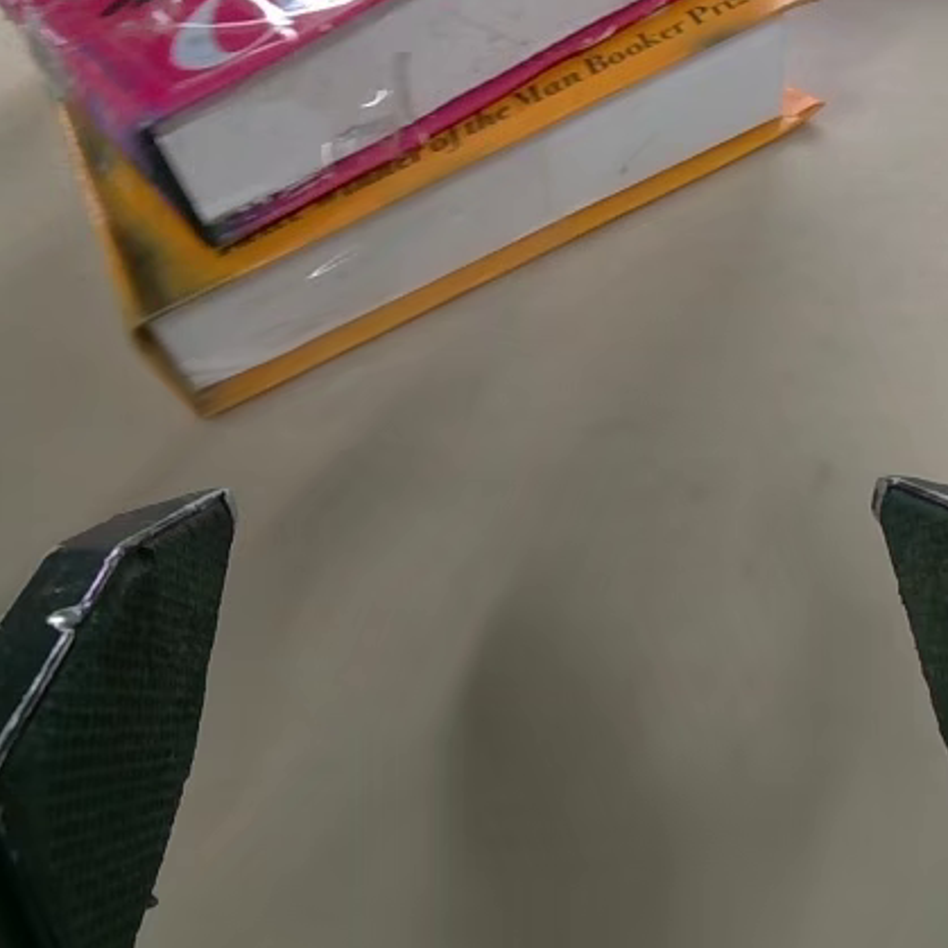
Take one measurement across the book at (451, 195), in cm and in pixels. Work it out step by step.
Physical span ~ 15.1 cm
Endpoints: (110, 270), (807, 119)
Span in pixels = sqrt((807 - 110)**2 + (270 - 119)**2) = 713 px
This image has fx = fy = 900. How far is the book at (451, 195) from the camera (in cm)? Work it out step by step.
Depth = focal length * physical span / span in pixels = 900 * 15.1 / 713 = 19.1 cm
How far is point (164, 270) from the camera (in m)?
0.175
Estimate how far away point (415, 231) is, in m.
0.177
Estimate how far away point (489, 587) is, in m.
0.138
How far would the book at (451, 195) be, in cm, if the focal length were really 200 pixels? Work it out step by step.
Depth = focal length * physical span / span in pixels = 200 * 15.1 / 713 = 4.2 cm
